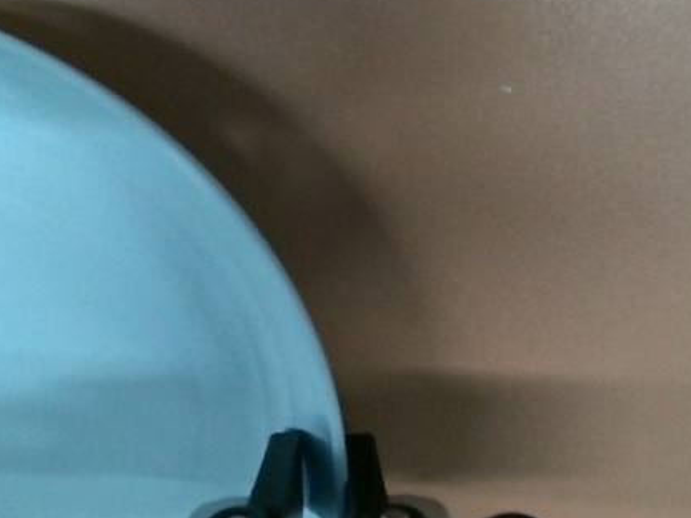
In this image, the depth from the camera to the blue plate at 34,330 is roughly 6.1 inches.
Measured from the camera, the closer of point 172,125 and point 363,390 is point 172,125.
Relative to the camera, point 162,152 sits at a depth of 5.0 inches.
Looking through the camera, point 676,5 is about 4.4 inches away.
